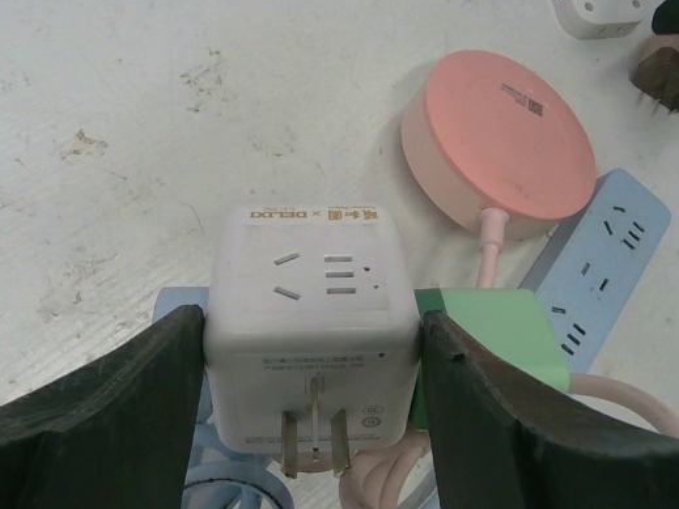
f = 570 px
From the lens, the spot at (69,194) is about 26.2cm away.
The z-distance from the camera to the spot at (437,114) is 28.9cm.
The picture puts the spot at (281,348) at a depth of 13.9cm.
The spot at (523,250) appears at a camera distance of 31.5cm.
The picture puts the spot at (633,258) at a depth of 29.9cm.
The spot at (442,64) has a depth from the camera of 29.5cm.
The distance from the spot at (523,250) to the spot at (633,258) is 5.6cm.
